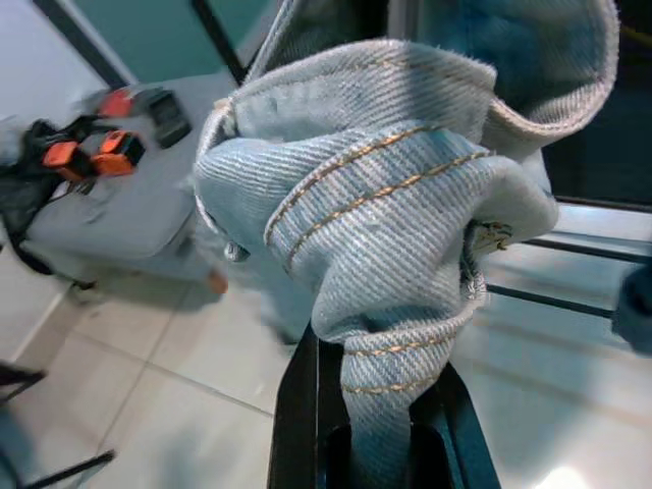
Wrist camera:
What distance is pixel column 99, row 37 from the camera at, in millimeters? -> 1112 millimeters.
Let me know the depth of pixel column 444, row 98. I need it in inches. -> 2.4 inches.
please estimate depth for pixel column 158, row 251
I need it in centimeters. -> 78.3 centimeters.
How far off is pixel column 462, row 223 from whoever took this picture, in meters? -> 0.062 meters.
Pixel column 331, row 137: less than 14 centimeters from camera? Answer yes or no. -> Yes.
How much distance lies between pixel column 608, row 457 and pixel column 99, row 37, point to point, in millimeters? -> 1437 millimeters.
